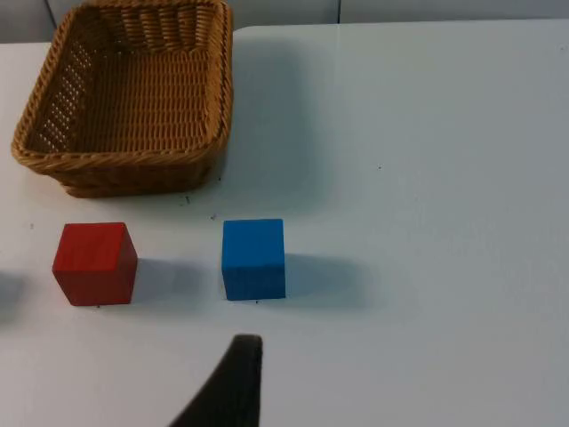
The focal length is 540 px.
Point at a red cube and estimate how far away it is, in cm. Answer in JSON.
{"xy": [93, 270], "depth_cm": 42.7}
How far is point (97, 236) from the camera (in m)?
0.449
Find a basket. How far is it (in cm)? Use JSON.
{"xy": [127, 116], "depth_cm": 62.7}
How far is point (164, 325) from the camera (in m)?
0.451
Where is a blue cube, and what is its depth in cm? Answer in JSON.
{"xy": [253, 242], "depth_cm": 44.2}
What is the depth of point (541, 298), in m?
0.463
